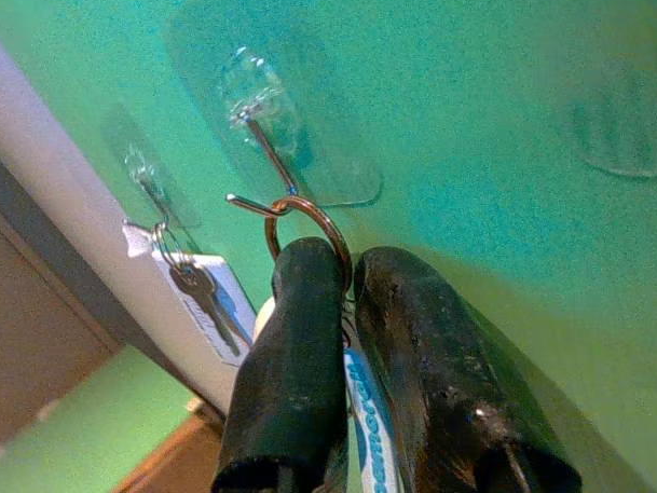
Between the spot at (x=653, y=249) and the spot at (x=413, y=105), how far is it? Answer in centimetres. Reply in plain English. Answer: Between the spot at (x=413, y=105) and the spot at (x=653, y=249), the distance is 4 centimetres.
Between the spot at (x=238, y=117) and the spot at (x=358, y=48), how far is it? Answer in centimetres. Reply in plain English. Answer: Between the spot at (x=358, y=48) and the spot at (x=238, y=117), the distance is 5 centimetres.
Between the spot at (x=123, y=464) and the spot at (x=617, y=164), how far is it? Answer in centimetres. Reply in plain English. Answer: Between the spot at (x=617, y=164) and the spot at (x=123, y=464), the distance is 83 centimetres.
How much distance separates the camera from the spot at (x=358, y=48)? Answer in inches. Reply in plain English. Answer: The estimated depth of the spot at (x=358, y=48) from the camera is 3 inches.
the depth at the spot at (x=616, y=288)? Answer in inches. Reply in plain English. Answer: In camera coordinates, the spot at (x=616, y=288) has a depth of 3 inches.
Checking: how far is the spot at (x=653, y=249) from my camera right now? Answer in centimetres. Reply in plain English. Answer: From where the picture was taken, the spot at (x=653, y=249) is about 7 centimetres away.
